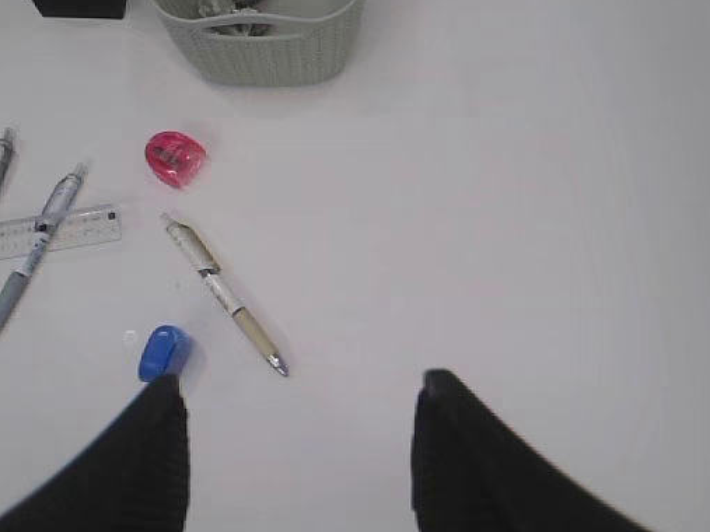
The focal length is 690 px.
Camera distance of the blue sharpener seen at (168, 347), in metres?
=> 0.434 metres
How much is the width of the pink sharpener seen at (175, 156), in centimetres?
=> 4.1 centimetres
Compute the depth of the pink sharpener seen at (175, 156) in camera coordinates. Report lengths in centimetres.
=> 50.7 centimetres
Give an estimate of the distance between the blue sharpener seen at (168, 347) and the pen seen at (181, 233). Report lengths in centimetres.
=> 9.3 centimetres
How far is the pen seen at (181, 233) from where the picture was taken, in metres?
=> 0.491 metres
